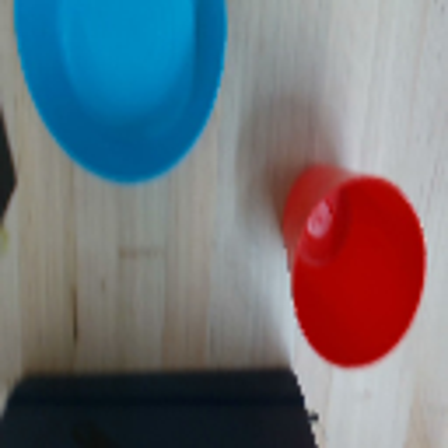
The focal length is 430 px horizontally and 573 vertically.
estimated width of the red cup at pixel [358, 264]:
8 cm
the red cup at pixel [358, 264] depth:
27 cm
